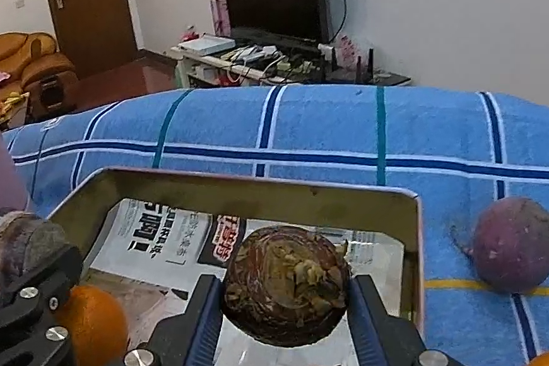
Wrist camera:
Measured from the camera, the closer of the dark fruit located at (286, 279) and the purple round vegetable located at (514, 247) is the dark fruit.
The dark fruit located at (286, 279) is roughly 36 millimetres across.
